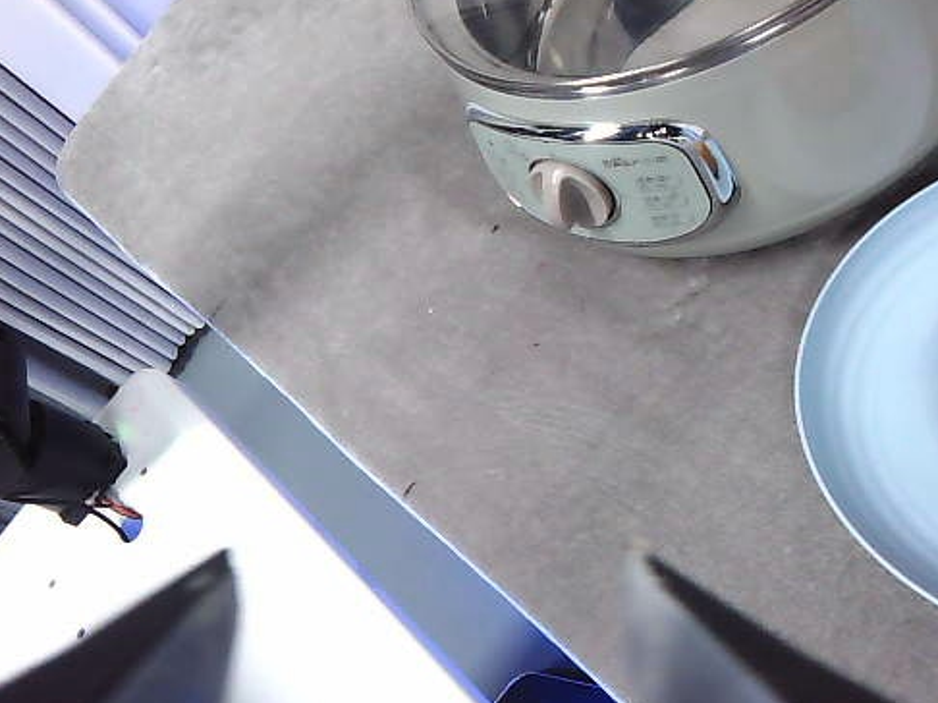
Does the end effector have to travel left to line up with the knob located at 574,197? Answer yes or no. no
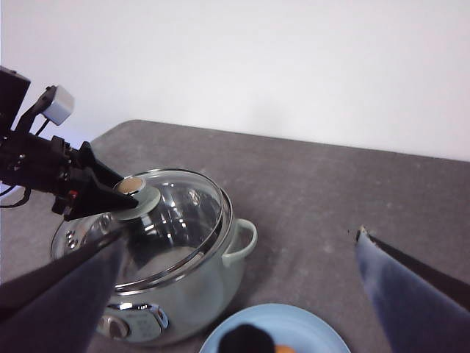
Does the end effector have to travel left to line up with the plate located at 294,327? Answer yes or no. no
